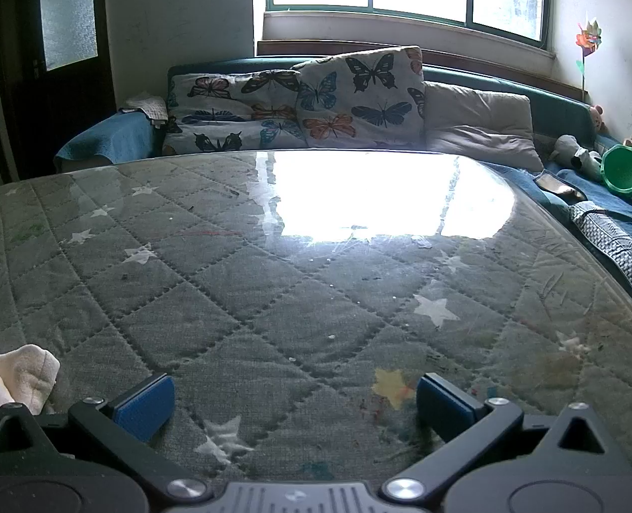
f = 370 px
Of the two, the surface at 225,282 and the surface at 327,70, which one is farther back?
the surface at 327,70

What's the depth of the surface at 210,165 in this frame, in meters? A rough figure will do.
approx. 0.39 metres

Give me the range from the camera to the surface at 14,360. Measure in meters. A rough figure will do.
approx. 0.13 metres

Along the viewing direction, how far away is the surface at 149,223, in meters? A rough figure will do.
approx. 0.28 metres

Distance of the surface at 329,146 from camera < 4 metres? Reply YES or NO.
YES

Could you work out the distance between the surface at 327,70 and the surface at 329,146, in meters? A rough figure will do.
approx. 0.36 metres

